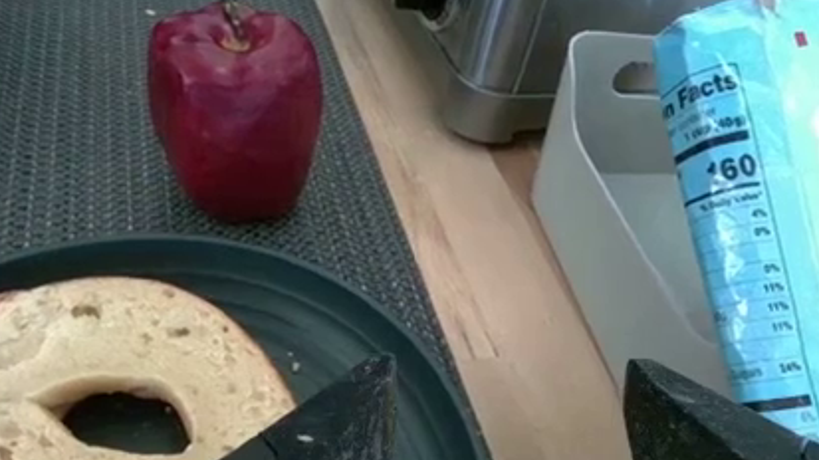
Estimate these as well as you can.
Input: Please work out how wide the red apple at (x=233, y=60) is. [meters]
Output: 0.061 m
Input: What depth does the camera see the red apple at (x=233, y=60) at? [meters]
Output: 0.218 m
